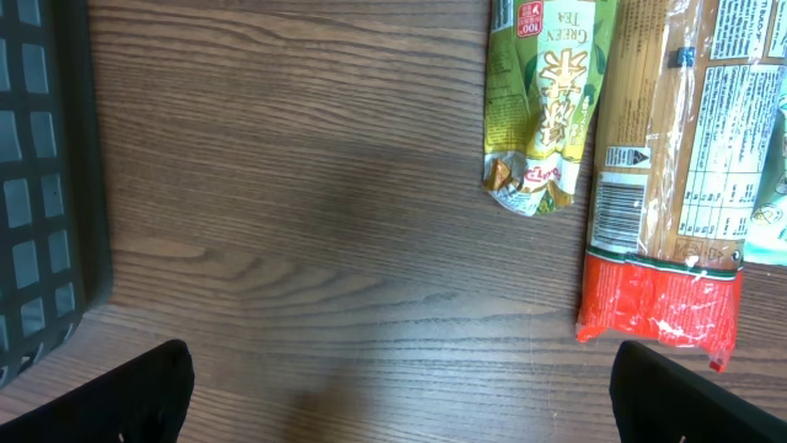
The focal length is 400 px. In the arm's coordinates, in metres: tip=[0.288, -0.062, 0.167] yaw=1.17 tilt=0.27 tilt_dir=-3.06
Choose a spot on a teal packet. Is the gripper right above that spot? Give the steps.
Teal packet: at (766, 239)
Where the gripper would land: (427, 217)
Offset right in the picture ~ 0.184 m
Offset up in the picture ~ 0.001 m
Picture right, in the arm's axes = (cos(yaw), sin(yaw)) = (cos(1.17), sin(1.17)) = (0.390, 0.921)
Picture up, in the arm's axes = (-sin(yaw), cos(yaw)) = (-0.921, 0.390)
Move = offset right * picture right + offset up * picture up = 0.184 * (0.390, 0.921) + 0.001 * (-0.921, 0.390) = (0.071, 0.170) m
Target = tip + move = (0.288, -0.062) + (0.071, 0.170) = (0.359, 0.108) m
Length of the move = sqrt(0.071**2 + 0.170**2) = 0.184 m
Lined up (within 0.02 m)? 0.184 >= 0.02, so no
